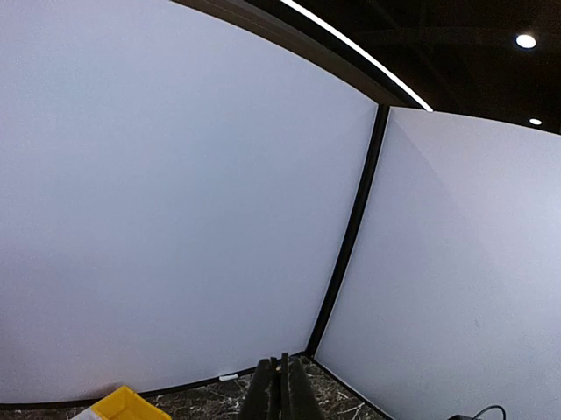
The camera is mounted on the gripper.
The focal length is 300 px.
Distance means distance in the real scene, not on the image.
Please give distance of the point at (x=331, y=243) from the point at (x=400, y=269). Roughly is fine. 24 cm
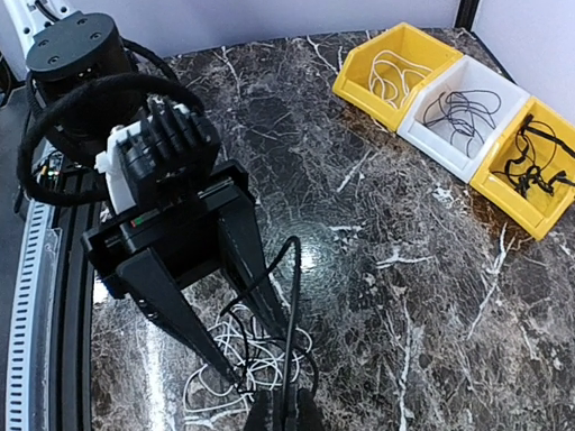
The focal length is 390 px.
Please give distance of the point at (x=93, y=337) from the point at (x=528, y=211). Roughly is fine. 54 cm
